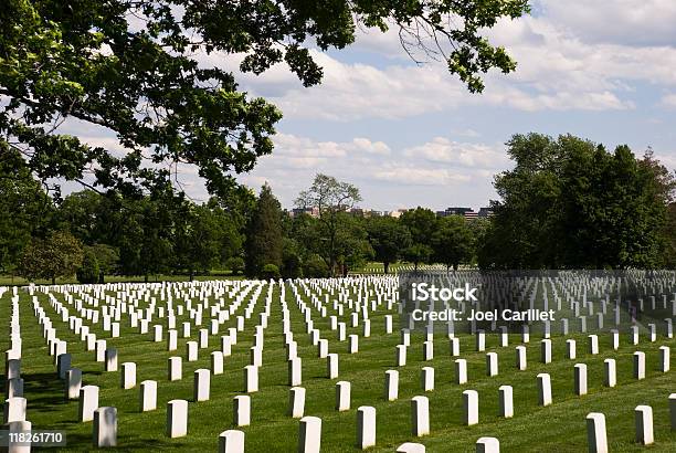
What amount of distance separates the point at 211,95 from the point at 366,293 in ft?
96.5

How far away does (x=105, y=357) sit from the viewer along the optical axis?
17.5 m

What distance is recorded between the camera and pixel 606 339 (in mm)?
22234

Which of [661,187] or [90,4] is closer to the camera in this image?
[90,4]

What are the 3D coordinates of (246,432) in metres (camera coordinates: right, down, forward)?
(-1.24, 2.80, 11.04)

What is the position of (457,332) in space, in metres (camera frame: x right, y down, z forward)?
(3.72, 3.27, 25.14)

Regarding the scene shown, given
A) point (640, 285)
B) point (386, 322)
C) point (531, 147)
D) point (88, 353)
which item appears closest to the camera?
point (88, 353)

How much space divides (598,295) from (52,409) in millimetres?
30880

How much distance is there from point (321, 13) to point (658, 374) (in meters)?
10.4

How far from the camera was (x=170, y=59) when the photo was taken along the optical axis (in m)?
12.1

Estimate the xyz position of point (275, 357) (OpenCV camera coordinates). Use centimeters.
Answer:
(-147, 308, 1911)

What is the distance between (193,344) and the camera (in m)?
18.9

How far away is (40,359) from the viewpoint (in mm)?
18969

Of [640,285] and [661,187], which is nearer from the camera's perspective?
[640,285]

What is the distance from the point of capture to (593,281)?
1663 inches

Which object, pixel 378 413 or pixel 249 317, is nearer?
pixel 378 413

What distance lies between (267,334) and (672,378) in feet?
40.6

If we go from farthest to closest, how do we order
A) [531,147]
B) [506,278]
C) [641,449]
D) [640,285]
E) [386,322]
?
1. [531,147]
2. [506,278]
3. [640,285]
4. [386,322]
5. [641,449]

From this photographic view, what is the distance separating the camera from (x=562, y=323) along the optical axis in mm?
25391

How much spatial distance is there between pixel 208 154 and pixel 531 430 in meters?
6.48

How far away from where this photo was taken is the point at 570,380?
15727 millimetres

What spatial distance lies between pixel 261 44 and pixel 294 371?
597 cm

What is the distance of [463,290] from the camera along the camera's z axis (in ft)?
133
